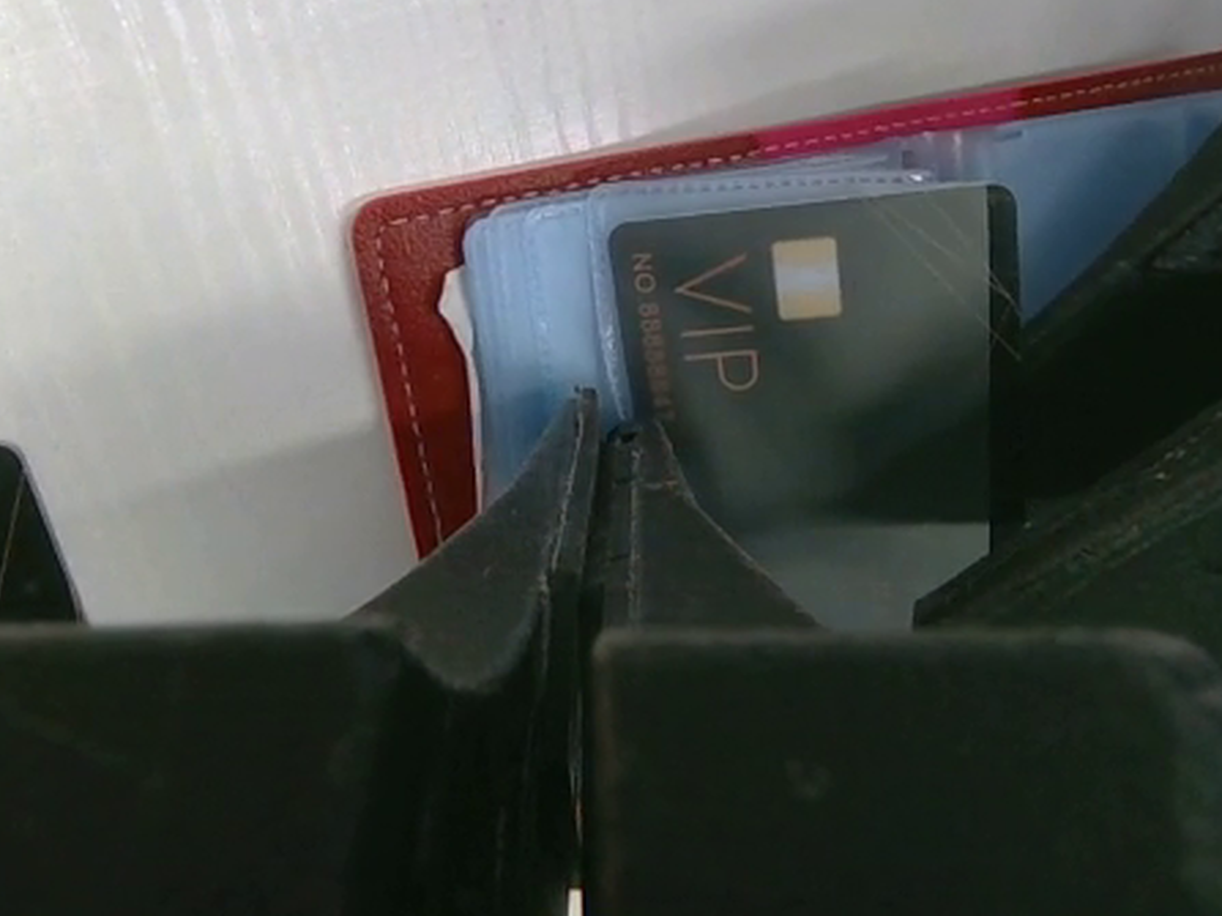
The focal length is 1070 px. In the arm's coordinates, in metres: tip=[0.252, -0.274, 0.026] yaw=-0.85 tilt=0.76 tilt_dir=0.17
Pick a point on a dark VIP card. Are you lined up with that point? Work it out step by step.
Dark VIP card: at (816, 348)
Spot straight below the gripper: (590, 416)
Offset right in the image ≈ 0.025 m
Offset up in the image ≈ 0.013 m
Image right, in the arm's axes = (cos(yaw), sin(yaw)) = (cos(-0.85), sin(-0.85)) = (0.660, -0.751)
Image up, in the arm's axes = (-sin(yaw), cos(yaw)) = (0.751, 0.660)
Move = offset right * image right + offset up * image up = 0.025 * (0.660, -0.751) + 0.013 * (0.751, 0.660) = (0.026, -0.010) m
Goal = tip + move = (0.252, -0.274) + (0.026, -0.010) = (0.278, -0.284) m
Distance to move = sqrt(0.026^2 + (-0.010)^2) = 0.028 m
Lined up (within 0.02 m)? 0.028 >= 0.02, so no
